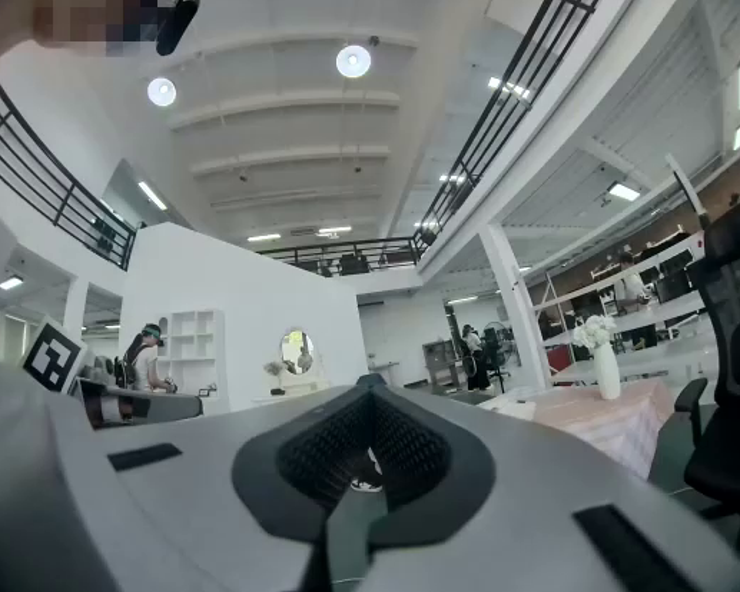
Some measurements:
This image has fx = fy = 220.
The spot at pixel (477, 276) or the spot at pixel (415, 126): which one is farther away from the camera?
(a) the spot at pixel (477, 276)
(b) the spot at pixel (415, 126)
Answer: (a) the spot at pixel (477, 276)
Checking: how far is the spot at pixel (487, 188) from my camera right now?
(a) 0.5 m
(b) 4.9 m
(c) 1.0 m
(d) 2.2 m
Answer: (d) 2.2 m
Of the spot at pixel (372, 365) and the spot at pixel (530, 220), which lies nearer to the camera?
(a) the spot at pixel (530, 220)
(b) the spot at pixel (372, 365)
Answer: (a) the spot at pixel (530, 220)
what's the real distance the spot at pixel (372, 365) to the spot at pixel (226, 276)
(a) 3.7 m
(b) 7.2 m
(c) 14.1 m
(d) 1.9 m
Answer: (a) 3.7 m
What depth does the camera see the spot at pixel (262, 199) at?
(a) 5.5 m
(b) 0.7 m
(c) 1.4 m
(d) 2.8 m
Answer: (a) 5.5 m
